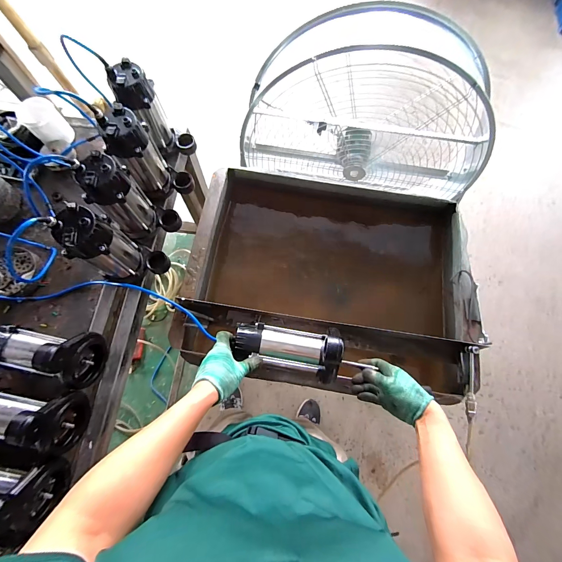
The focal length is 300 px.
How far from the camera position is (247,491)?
13.84 inches

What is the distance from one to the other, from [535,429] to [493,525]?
55.49 inches

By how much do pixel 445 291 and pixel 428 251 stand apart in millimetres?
160

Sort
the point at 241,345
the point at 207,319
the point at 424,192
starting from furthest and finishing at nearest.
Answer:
the point at 424,192
the point at 207,319
the point at 241,345

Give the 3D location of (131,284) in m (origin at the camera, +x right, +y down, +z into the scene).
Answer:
(-0.378, 0.010, 0.751)

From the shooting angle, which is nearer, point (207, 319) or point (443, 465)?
point (443, 465)

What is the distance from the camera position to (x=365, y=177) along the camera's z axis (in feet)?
3.454

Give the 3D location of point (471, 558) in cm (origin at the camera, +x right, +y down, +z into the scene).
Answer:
(24.6, 35.8, 38.4)

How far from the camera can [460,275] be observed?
0.808 m

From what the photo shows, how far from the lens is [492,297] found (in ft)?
5.274

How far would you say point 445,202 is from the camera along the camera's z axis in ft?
2.920

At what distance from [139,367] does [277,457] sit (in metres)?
1.243

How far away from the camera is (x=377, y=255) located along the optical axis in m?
0.992

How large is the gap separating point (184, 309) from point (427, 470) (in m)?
0.578

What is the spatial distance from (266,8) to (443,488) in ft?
9.074

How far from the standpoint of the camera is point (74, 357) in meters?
0.617

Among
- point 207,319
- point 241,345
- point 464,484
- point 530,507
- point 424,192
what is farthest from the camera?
point 530,507

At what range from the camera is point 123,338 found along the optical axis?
73.5 cm

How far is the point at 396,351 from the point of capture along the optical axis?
0.763 meters

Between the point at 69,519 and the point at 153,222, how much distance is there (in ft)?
2.069

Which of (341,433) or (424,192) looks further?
(341,433)

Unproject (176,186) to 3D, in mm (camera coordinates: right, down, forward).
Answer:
(-294, -265, 840)
